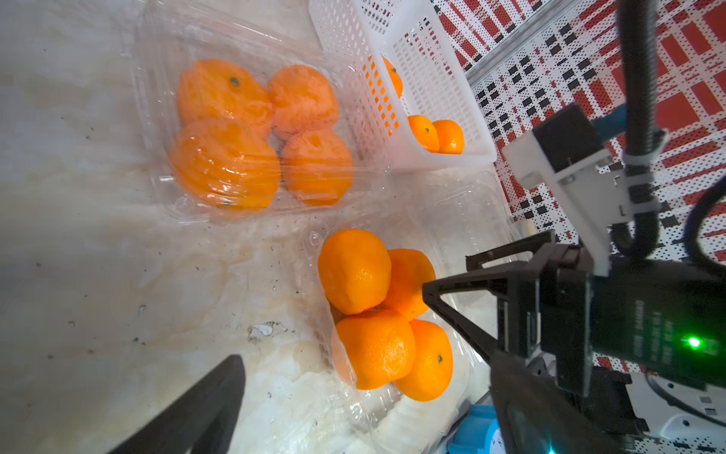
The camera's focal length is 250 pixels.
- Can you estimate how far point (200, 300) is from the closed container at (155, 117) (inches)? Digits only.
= 5.8
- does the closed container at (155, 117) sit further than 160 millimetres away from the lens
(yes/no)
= Yes.
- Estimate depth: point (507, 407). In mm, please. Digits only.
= 86
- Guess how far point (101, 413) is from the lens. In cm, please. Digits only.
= 14.5
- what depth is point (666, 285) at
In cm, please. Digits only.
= 12.5
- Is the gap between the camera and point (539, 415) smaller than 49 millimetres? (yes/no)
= No.
